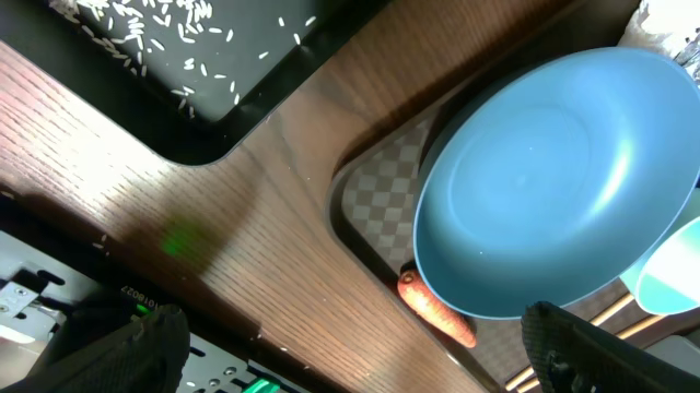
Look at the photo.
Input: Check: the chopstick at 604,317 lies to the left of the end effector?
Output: no
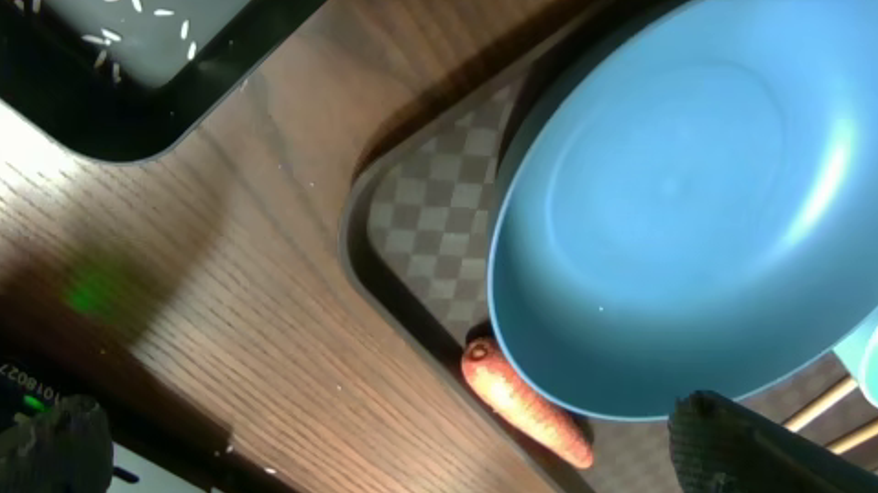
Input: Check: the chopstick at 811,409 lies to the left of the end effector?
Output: no
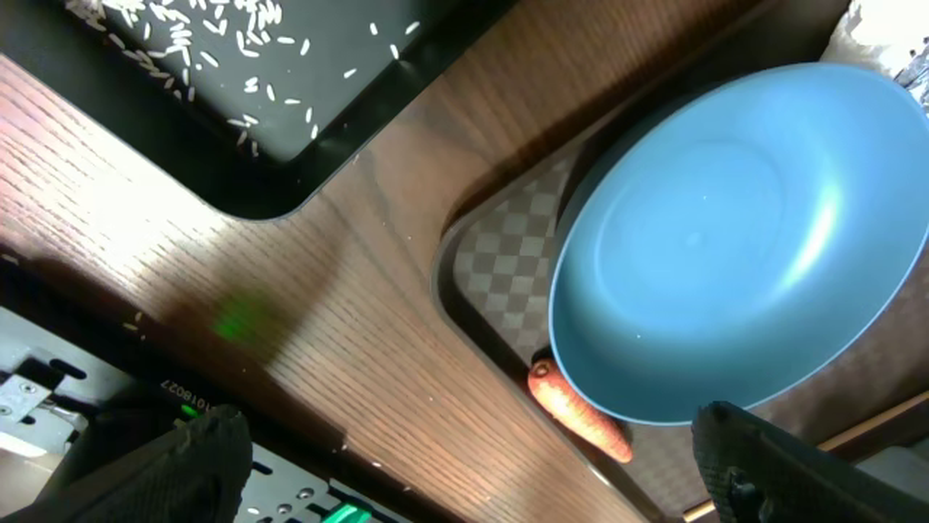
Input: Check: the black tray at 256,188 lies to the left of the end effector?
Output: yes
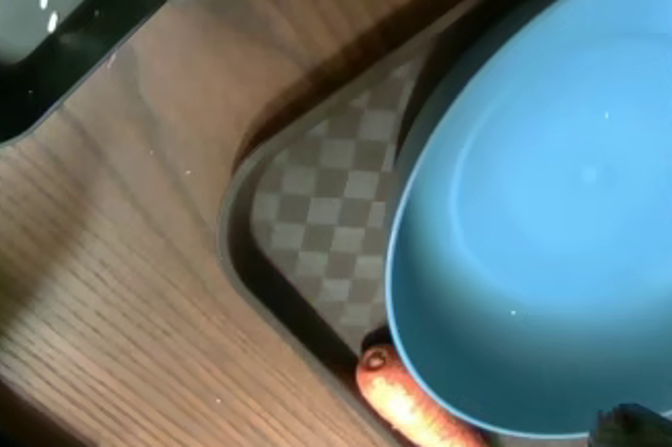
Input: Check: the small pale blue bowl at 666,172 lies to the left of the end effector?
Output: no
